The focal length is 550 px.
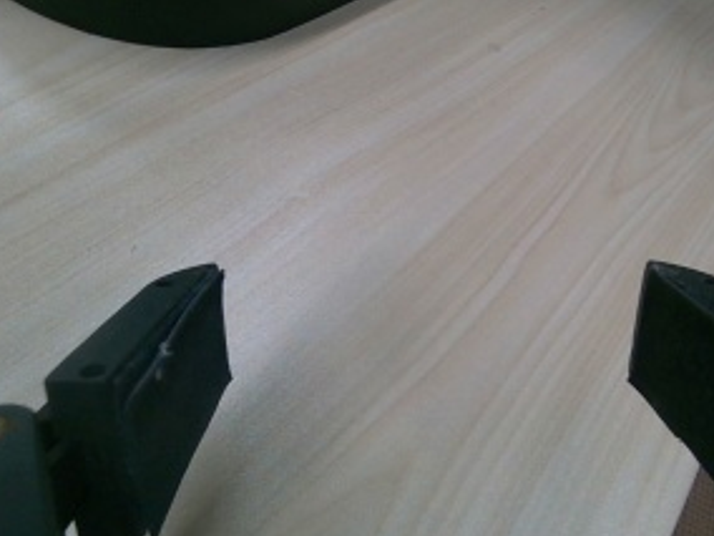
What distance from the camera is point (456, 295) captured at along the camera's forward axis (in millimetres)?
170

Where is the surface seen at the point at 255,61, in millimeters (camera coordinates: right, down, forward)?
(-36, -73, 193)

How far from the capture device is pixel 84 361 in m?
0.067

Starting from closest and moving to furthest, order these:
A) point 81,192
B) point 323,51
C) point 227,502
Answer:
point 227,502
point 81,192
point 323,51

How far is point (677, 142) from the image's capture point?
240 millimetres

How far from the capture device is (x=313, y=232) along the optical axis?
0.167m

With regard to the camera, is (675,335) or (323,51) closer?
(675,335)

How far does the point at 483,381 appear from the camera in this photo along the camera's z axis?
0.159 metres

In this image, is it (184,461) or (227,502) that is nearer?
(184,461)

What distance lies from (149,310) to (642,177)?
21.1 cm

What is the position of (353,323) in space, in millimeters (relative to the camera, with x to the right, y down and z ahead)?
(-1, 16, 157)

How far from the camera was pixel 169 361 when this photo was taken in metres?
0.076

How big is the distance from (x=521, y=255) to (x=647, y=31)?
7.18 inches

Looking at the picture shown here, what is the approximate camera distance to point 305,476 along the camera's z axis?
135 mm

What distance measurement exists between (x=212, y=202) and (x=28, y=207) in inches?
1.86

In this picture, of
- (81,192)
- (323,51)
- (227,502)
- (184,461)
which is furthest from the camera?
(323,51)

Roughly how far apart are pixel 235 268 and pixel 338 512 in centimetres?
7.0

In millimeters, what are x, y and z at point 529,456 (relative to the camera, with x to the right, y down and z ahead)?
(48, 53, 152)

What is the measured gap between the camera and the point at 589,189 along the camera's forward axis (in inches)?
8.24

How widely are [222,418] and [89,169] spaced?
81mm

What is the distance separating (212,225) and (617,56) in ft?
0.711

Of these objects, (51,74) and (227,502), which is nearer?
(227,502)

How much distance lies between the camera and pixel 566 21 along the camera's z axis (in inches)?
10.33
